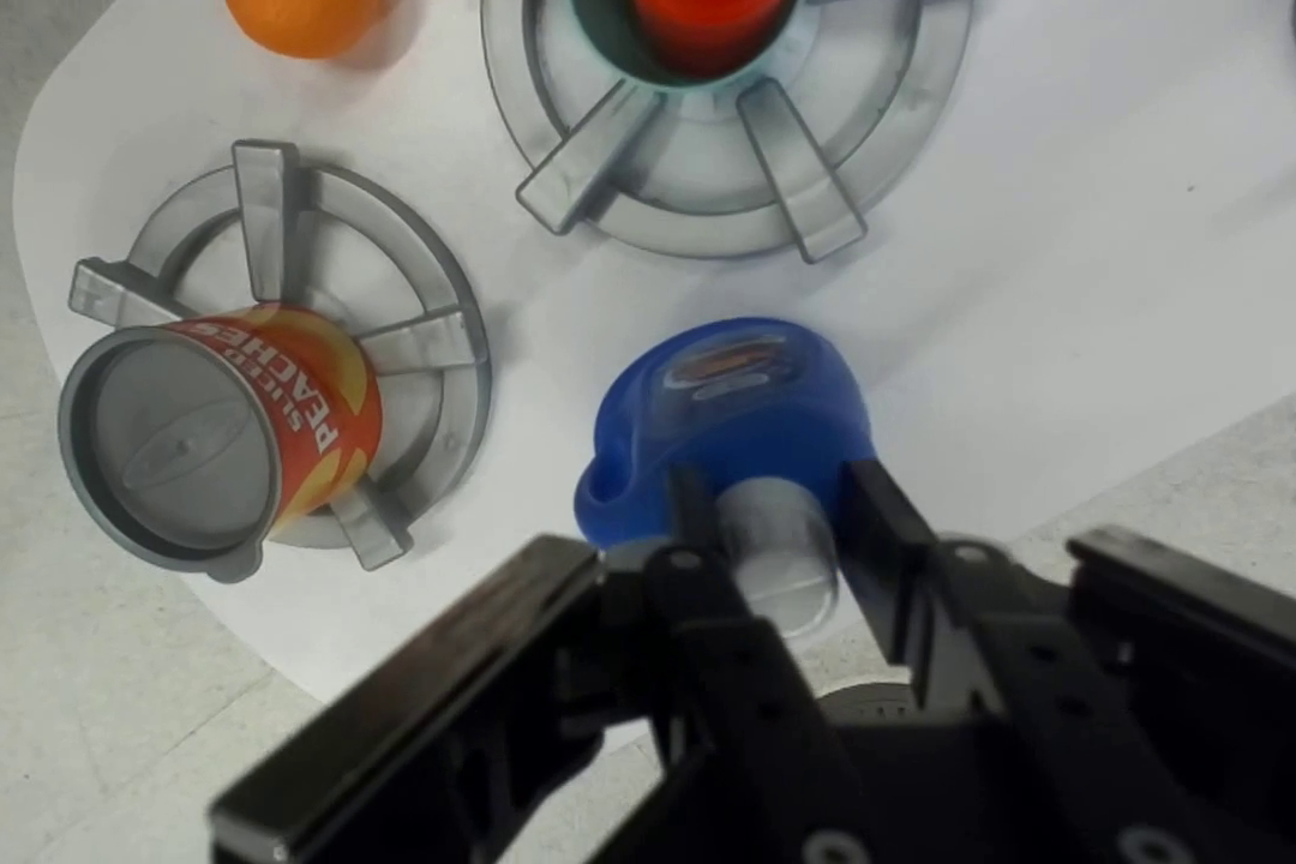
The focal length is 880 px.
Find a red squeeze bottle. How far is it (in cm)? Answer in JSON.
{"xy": [706, 52], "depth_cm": 16.9}
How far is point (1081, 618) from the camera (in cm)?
11.5
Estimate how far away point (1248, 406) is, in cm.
25.4
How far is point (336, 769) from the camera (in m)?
0.086
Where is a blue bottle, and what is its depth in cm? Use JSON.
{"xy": [738, 400], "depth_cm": 18.4}
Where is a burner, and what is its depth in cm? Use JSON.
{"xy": [743, 166], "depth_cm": 25.3}
